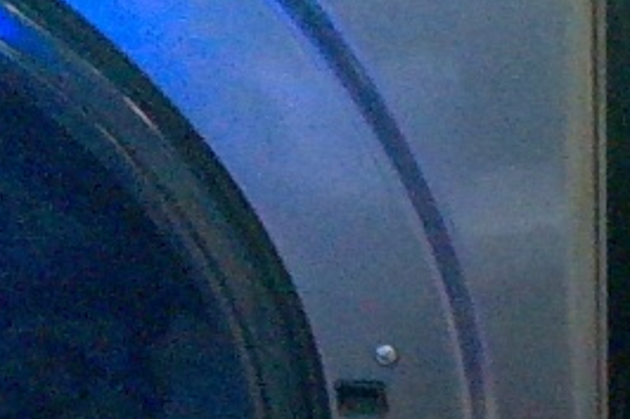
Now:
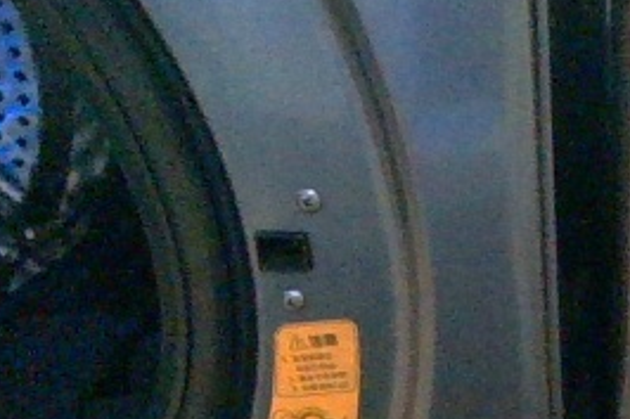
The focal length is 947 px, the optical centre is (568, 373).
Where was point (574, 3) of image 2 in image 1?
[629, 184]
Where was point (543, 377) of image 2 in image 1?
out of view
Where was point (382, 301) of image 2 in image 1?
out of view
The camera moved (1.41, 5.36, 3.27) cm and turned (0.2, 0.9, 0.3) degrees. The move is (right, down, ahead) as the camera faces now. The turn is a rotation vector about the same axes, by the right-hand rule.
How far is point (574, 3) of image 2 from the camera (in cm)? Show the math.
Same point in image 1: (629, 184)
Lens distortion: small
Corrected for the turn = (629, 184) rotated by (-0.2, -0.9, -0.3) degrees = (613, 187)
Disparity in y = 187 - 3 = 184 px
Pixels from centre = 187 - 373 = -186 px
Depth = (focal length × move down - pixels from centre × move ahead) / disparity = (947 × 5.36 - (-186) × 3.27) / 184 = (5075.92 - (-608.22)) / 184 = 5684.14 / 184 = 30.9 cm
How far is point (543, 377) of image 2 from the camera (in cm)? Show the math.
Same point in image 1: out of view, so can't triangulate
Depth by eye ≈ 34.9 cm
